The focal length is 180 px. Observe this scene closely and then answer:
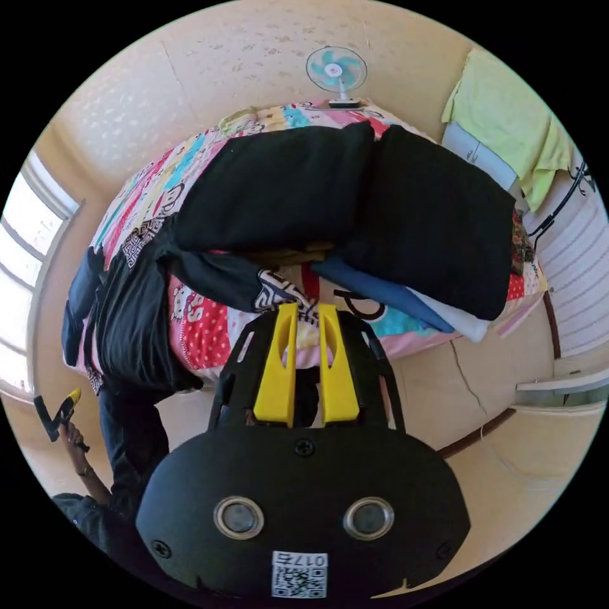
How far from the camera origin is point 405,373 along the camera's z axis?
1.147 metres

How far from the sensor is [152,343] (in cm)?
41.4

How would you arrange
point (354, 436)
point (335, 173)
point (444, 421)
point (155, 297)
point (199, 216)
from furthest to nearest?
point (444, 421) > point (155, 297) > point (199, 216) > point (335, 173) > point (354, 436)

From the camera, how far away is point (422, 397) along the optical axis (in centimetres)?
107.1

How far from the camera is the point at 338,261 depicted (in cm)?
39.2

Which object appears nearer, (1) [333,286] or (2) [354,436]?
(2) [354,436]

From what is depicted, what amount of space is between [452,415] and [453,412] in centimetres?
2.6

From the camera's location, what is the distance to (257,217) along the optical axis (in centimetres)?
29.6

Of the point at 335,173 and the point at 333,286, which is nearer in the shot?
the point at 335,173

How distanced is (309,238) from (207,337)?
1.105 feet

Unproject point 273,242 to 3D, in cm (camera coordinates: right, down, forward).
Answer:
(-5.9, -12.5, 30.5)

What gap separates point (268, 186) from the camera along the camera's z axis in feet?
0.944

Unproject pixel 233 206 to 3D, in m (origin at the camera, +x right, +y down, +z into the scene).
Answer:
(-0.149, -0.215, 0.313)

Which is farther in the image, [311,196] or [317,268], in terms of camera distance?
[317,268]

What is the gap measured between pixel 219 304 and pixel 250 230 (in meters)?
0.214

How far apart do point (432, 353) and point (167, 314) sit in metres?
1.585

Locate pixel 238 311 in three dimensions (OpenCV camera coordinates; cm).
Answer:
(-16.4, 0.0, 41.4)

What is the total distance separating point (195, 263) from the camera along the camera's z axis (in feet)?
1.380

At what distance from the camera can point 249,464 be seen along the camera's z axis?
40 millimetres

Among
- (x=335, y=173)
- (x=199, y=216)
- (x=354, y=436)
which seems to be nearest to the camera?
(x=354, y=436)

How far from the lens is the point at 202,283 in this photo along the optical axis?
0.413 m

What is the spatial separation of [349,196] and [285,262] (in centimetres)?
23.4

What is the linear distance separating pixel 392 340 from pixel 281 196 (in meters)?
0.380
